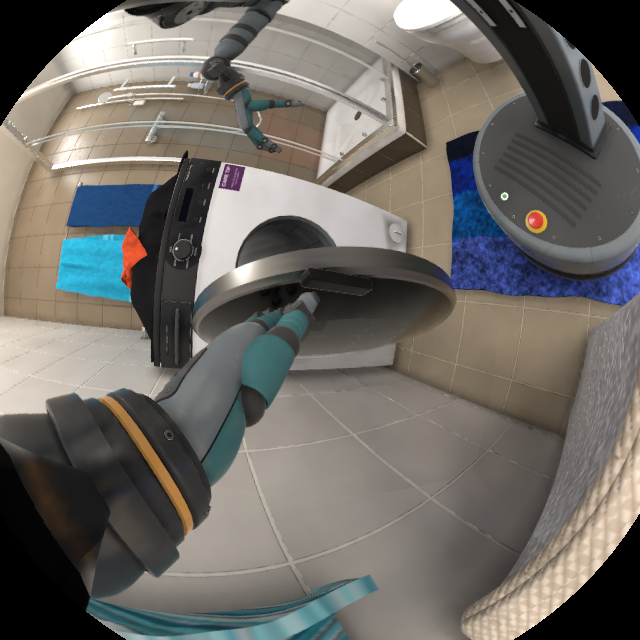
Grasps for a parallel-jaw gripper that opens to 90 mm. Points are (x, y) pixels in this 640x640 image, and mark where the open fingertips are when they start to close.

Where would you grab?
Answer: [[524, 225], [547, 215]]

